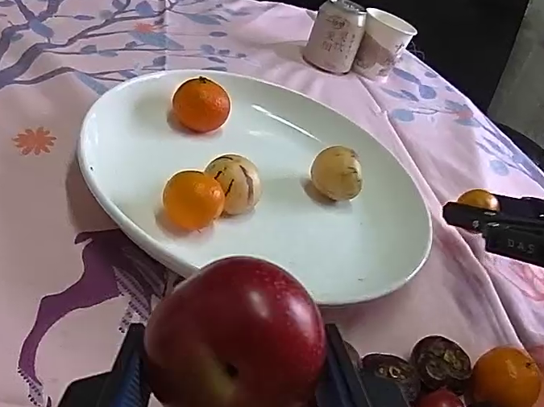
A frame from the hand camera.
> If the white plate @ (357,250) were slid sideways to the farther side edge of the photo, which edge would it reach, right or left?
left
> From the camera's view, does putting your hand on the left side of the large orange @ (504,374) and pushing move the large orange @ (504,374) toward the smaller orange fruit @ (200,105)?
no
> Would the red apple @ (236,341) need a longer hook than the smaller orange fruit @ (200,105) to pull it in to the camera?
no
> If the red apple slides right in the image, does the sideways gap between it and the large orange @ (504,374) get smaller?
yes
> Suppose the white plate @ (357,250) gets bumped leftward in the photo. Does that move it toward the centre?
yes
